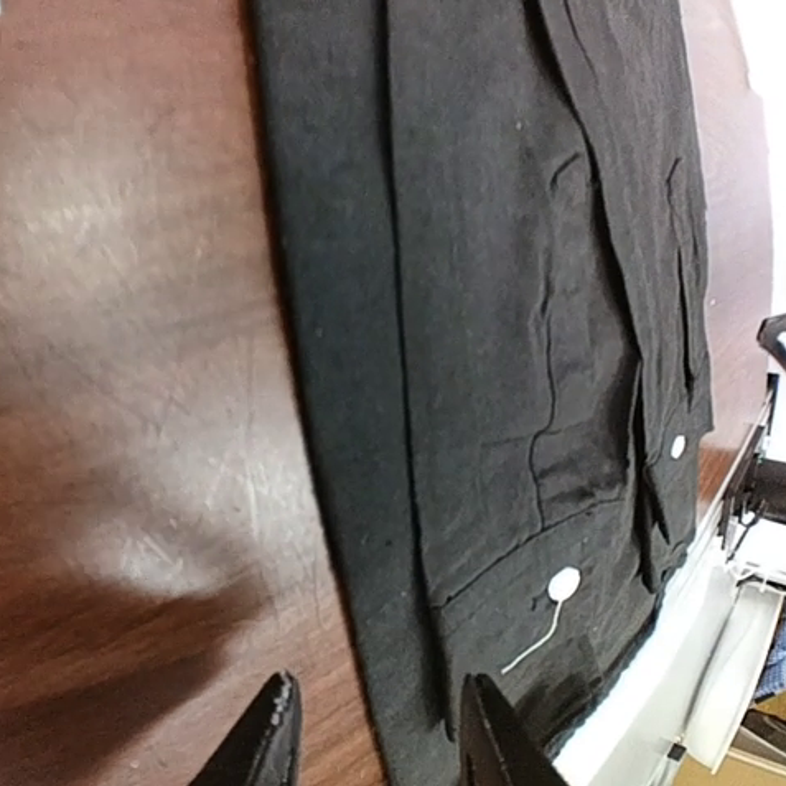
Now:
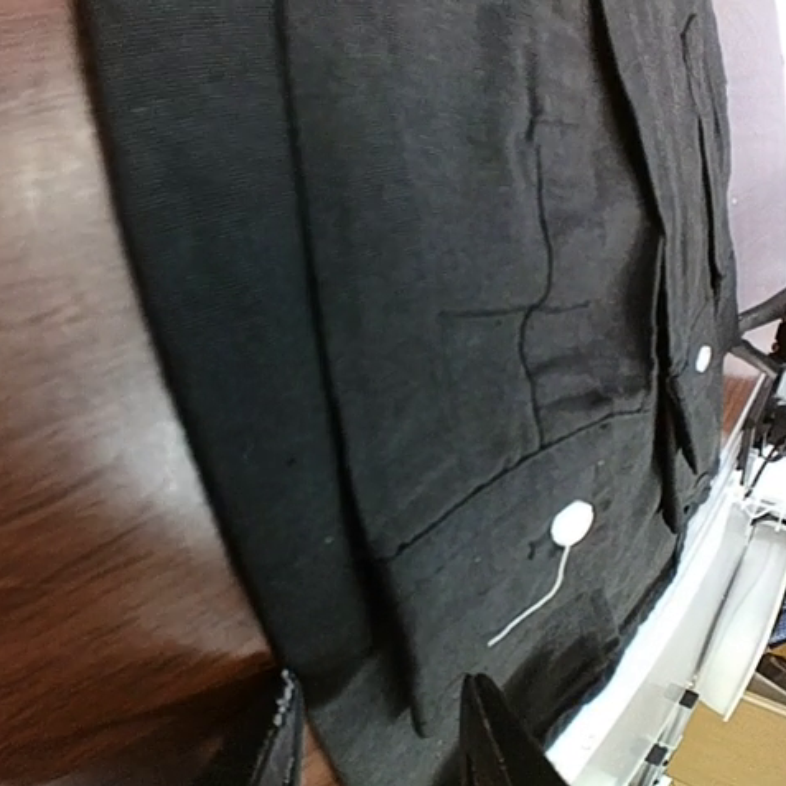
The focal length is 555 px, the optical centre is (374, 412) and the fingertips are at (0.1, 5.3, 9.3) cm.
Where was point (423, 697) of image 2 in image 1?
[454, 710]
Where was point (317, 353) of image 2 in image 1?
[408, 476]
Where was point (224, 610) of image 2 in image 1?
[334, 640]
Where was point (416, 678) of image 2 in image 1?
[450, 694]
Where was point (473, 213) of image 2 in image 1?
[504, 375]
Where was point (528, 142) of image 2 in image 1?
[542, 316]
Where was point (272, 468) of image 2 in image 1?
[376, 548]
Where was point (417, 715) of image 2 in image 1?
[450, 723]
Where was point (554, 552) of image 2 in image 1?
[550, 605]
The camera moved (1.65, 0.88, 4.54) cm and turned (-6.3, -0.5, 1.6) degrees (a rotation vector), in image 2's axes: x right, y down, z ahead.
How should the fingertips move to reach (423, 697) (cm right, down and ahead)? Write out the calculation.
In image 1: (454, 710)
Lens distortion: too large to triangulate
Depth by eye ≈ 10.9 cm
Right of the camera ≈ 1.0 cm
Down from the camera ≈ 6.2 cm
From the fingertips = (right, down, depth) - fingertips = (1.0, 6.2, 10.9) - (0.1, 5.3, 9.3) = (0.9, 0.9, 1.6) cm
Between the fingers? maybe
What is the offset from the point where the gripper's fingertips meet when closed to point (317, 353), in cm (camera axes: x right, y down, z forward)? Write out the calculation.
In image 1: (408, 476)
Lens distortion: small
With the camera's turn undone = (408, 476) rotated by (6.3, 0.5, -1.6) degrees = (414, 414)
Parallax in x = 414 - 317 = 97 px
Pixels from centre = 414 - 374 = 40 px
Depth = (focal length · move right - pixels from centre · move ahead) / parallax = (555 · 1.65 - 40 · 4.54) / 97 = (915.75 - 181.6) / 97 = 734.15 / 97 = 7.6 cm
Right of the camera = (x - centre x) · depth / focal length = (317 - 374) · 7.6 / 555 = -0.8 cm
Down from the camera = (y - centre y) · depth / focal length = (353 - 412) · 7.6 / 555 = -0.8 cm
From the fingertips = (right, down, depth) - fingertips = (-0.8, -0.8, 7.6) - (0.1, 5.3, 9.3) = (-0.9, -6.1, -1.7) cm
Between the fingers? no
